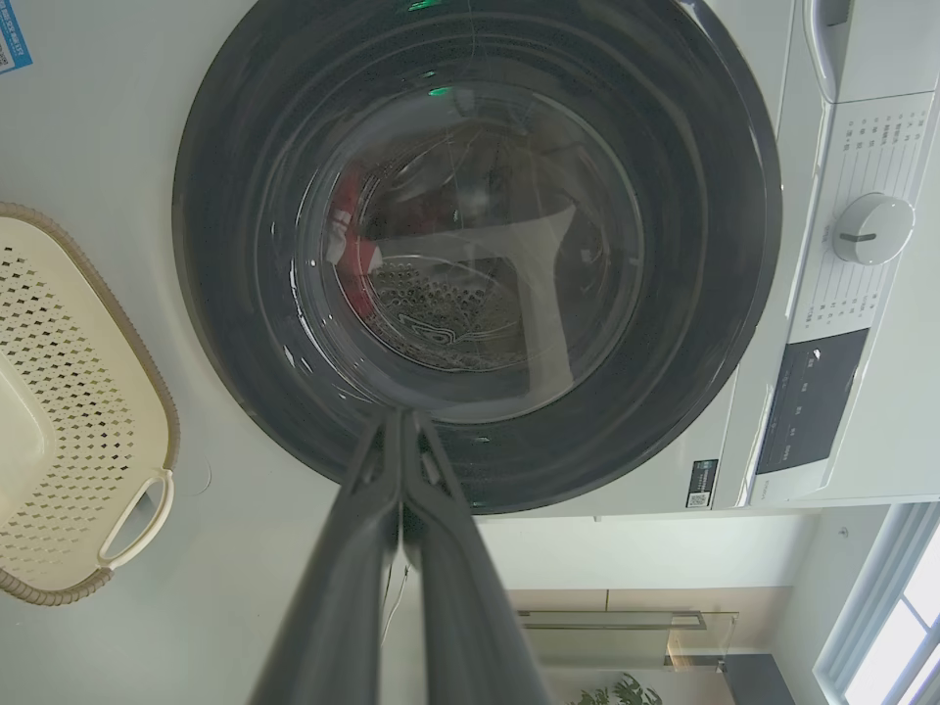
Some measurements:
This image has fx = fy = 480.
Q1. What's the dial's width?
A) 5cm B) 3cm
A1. A

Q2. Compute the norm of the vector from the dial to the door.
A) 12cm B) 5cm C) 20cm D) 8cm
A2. A

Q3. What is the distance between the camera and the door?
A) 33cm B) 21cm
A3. A

